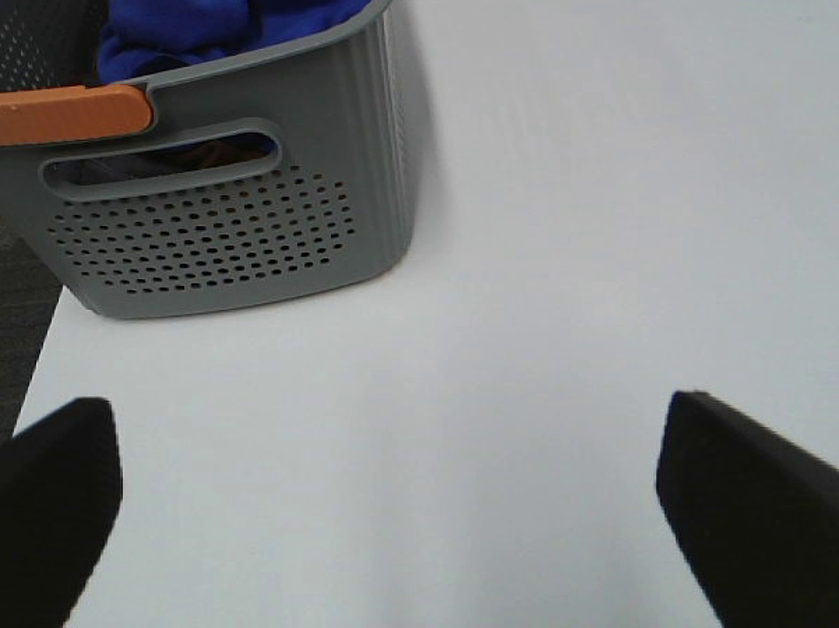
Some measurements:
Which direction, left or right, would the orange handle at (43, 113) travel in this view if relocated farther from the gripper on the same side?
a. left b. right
a.

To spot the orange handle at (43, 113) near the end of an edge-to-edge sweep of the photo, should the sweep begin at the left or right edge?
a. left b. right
b.

